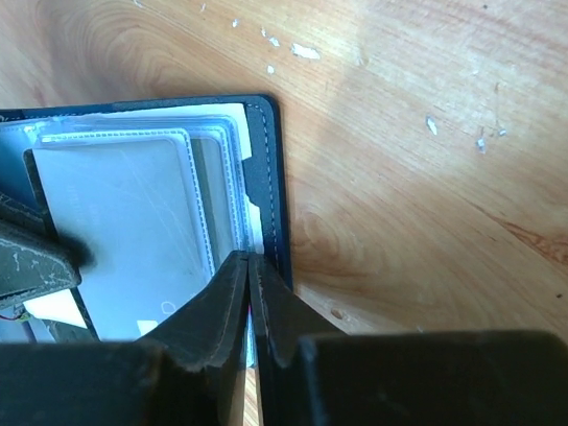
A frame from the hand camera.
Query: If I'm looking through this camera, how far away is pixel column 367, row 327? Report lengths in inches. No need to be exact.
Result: 5
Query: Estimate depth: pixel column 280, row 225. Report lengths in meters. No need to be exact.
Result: 0.14
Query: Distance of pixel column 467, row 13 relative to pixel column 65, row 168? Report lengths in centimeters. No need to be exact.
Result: 12
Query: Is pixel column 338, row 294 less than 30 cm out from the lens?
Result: Yes
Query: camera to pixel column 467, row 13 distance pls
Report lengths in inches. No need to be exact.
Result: 3
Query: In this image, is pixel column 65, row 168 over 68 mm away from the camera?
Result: Yes
